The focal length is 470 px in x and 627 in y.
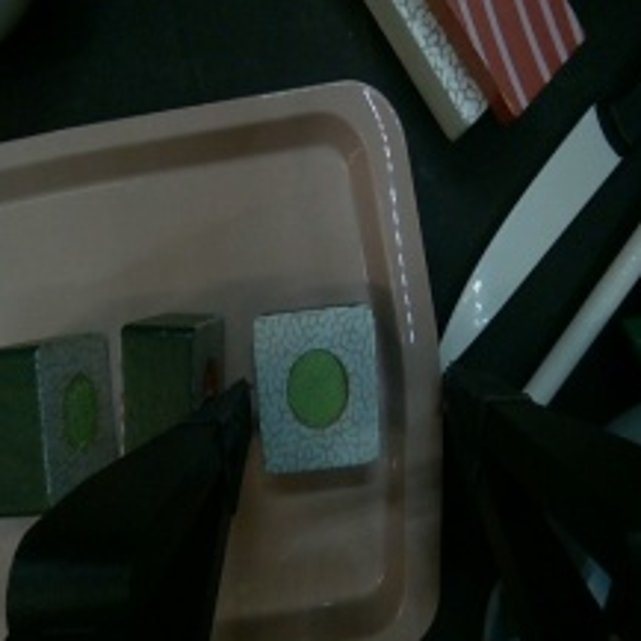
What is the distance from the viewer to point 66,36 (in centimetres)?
16.0

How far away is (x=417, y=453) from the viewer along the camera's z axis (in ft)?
0.51

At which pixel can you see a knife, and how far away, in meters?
(553, 217), 0.158 meters

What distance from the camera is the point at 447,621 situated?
0.554ft

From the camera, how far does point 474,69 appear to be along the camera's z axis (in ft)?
0.45

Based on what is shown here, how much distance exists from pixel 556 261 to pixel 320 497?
0.340 ft

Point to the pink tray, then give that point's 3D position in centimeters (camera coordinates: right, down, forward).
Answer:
(273, 158), at (-1.6, -4.1, 15.9)

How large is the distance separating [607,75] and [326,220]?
3.99 inches

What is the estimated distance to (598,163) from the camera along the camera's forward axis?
157 mm

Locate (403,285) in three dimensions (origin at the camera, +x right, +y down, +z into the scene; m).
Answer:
(0.027, -0.009, 0.153)

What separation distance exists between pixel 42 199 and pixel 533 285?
0.564 feet

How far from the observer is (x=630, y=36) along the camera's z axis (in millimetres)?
156

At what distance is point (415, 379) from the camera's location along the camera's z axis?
154 mm

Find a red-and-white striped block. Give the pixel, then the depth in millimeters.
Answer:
(482, 19), 131 millimeters

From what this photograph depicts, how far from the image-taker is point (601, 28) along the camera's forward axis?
0.16 metres

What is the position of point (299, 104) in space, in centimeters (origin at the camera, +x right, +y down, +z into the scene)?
(-0.7, -5.2, 15.2)

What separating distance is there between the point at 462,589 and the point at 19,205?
0.621 feet
